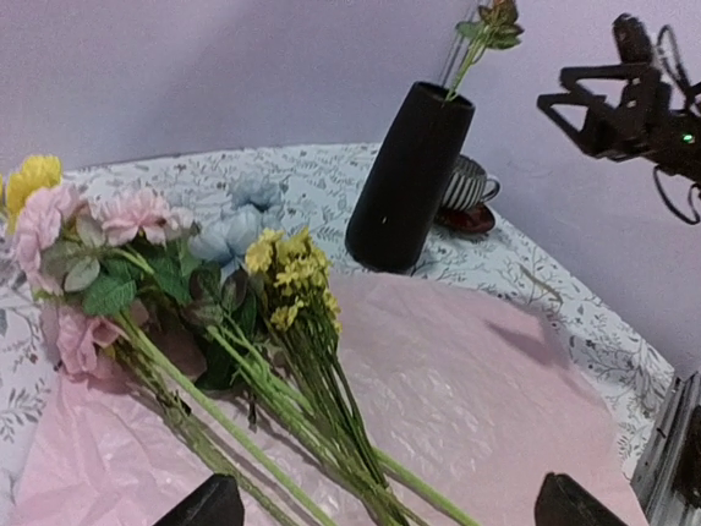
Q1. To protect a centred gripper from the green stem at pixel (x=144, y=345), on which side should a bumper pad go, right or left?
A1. left

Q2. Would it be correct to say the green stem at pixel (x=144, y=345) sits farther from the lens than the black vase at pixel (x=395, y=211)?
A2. no

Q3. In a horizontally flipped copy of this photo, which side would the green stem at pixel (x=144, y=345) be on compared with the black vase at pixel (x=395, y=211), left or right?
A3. right

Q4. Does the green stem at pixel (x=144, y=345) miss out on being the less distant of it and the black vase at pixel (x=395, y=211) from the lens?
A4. no

